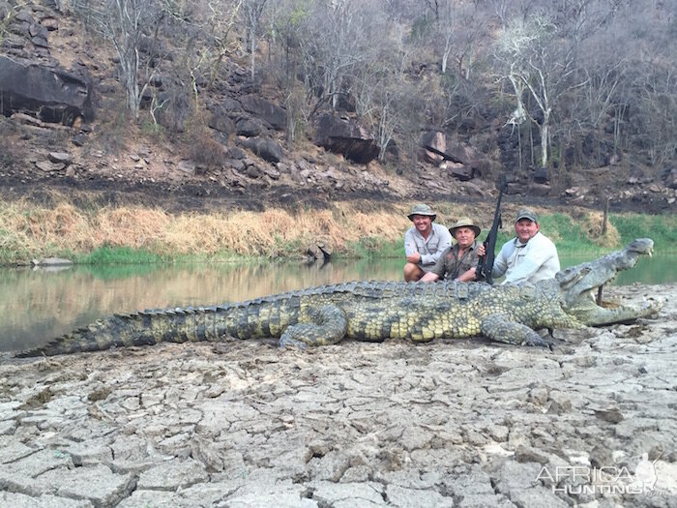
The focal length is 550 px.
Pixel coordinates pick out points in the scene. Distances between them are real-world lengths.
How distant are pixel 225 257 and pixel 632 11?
4494cm

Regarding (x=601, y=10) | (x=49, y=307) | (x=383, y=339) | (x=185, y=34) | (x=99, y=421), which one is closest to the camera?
(x=99, y=421)

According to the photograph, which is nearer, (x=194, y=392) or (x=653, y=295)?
(x=194, y=392)

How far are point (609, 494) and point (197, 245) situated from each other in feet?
53.0

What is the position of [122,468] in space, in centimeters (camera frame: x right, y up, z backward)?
(-87, -87, -221)

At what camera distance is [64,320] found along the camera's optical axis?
6.63 m

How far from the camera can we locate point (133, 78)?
2453 centimetres

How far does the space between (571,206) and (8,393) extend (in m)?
29.0

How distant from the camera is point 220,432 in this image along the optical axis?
261 cm

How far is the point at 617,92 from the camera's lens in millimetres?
36375

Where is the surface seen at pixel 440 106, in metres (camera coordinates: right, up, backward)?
(6.98, 10.06, -37.56)

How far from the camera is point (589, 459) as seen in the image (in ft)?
6.94

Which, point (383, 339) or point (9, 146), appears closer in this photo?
point (383, 339)

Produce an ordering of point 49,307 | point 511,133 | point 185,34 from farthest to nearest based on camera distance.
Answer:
1. point 511,133
2. point 185,34
3. point 49,307

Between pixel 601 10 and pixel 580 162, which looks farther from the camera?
pixel 601 10

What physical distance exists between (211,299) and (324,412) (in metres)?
6.14

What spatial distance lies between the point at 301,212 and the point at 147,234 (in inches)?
242

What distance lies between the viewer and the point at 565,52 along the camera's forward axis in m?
35.7

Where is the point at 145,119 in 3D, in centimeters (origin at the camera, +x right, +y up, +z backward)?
(-859, 599, -2445)

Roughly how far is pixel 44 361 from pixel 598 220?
2683 centimetres

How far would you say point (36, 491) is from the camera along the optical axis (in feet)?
6.71

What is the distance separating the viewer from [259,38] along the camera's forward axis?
110ft

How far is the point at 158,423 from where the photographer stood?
272 centimetres
